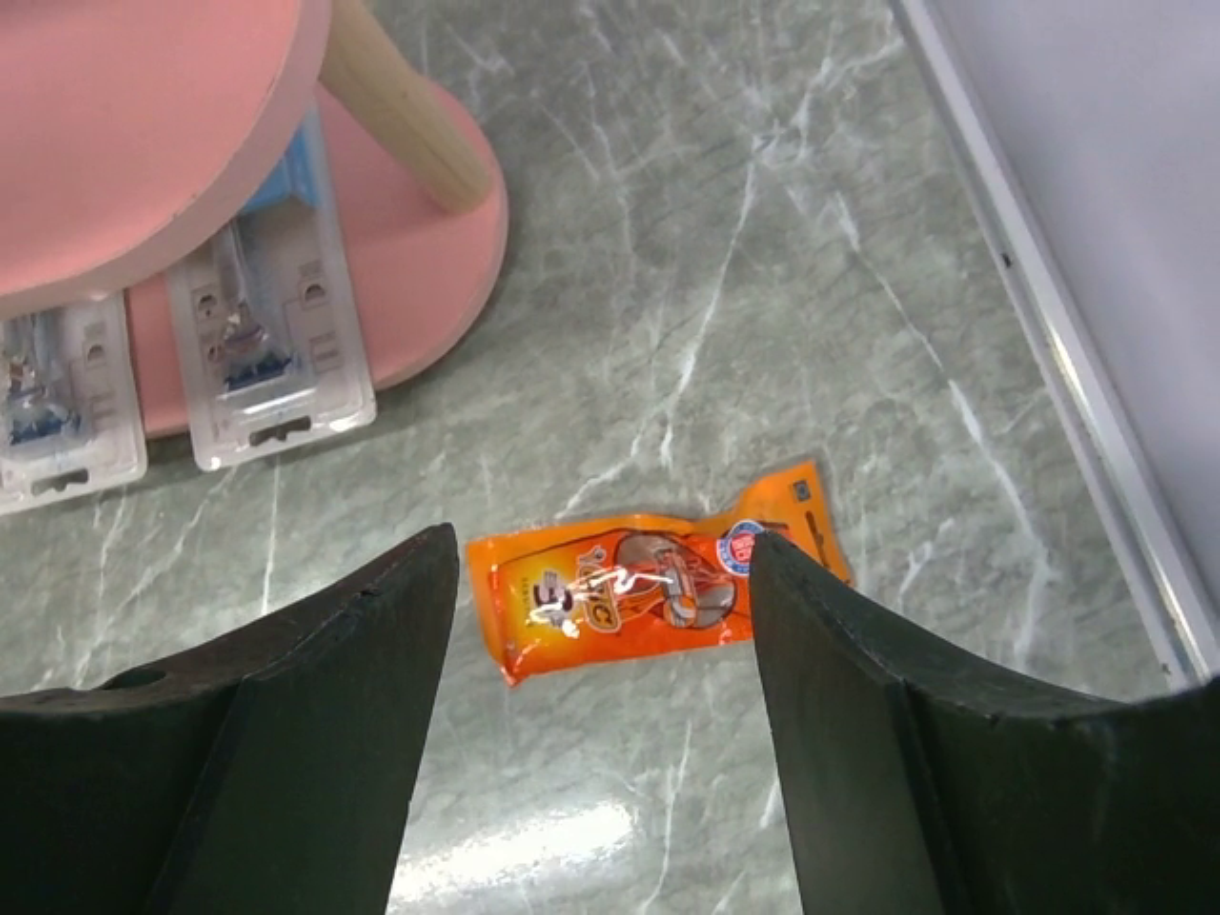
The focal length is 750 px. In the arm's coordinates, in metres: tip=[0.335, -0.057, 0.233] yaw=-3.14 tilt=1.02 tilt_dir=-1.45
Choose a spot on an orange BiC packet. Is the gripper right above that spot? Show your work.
Orange BiC packet: pixel (633, 586)
Where the gripper would land: (697, 551)
Error right in the image ≈ -0.030 m
Error up in the image ≈ -0.016 m
Image right, in the arm's axes = (cos(yaw), sin(yaw)) = (cos(-3.14), sin(-3.14)) = (-1.000, -0.002)
Image up, in the arm's axes = (-sin(yaw), cos(yaw)) = (0.002, -1.000)
Move = error right * image right + error up * image up = -0.030 * (-1.000, -0.002) + (-0.016) * (0.002, -1.000) = (0.030, 0.016) m
Target = tip + move = (0.335, -0.057) + (0.030, 0.016) = (0.365, -0.041) m
Length of the move = sqrt(0.030^2 + 0.016^2) = 0.034 m
Lined up (within 0.02 m)? 0.034 >= 0.02, so no
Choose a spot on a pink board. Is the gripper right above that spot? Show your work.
Pink board: pixel (426, 262)
Where the gripper would land: (697, 551)
Error right in the image ≈ -0.135 m
Error up in the image ≈ 0.145 m
Image right, in the arm's axes = (cos(yaw), sin(yaw)) = (cos(-3.14), sin(-3.14)) = (-1.000, -0.002)
Image up, in the arm's axes = (-sin(yaw), cos(yaw)) = (0.002, -1.000)
Move = error right * image right + error up * image up = -0.135 * (-1.000, -0.002) + 0.145 * (0.002, -1.000) = (0.135, -0.145) m
Target = tip + move = (0.335, -0.057) + (0.135, -0.145) = (0.470, -0.202) m
Length of the move = sqrt(0.135^2 + (-0.145)^2) = 0.198 m
Lined up (within 0.02 m)? 0.198 >= 0.02, so no
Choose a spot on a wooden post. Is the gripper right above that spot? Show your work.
Wooden post: pixel (378, 86)
Where the gripper would land: (697, 551)
Error right in the image ≈ -0.106 m
Error up in the image ≈ 0.171 m
Image right, in the arm's axes = (cos(yaw), sin(yaw)) = (cos(-3.14), sin(-3.14)) = (-1.000, -0.002)
Image up, in the arm's axes = (-sin(yaw), cos(yaw)) = (0.002, -1.000)
Move = error right * image right + error up * image up = -0.106 * (-1.000, -0.002) + 0.171 * (0.002, -1.000) = (0.106, -0.171) m
Target = tip + move = (0.335, -0.057) + (0.106, -0.171) = (0.441, -0.228) m
Length of the move = sqrt(0.106^2 + (-0.171)^2) = 0.201 m
Lined up (within 0.02 m)? 0.201 >= 0.02, so no
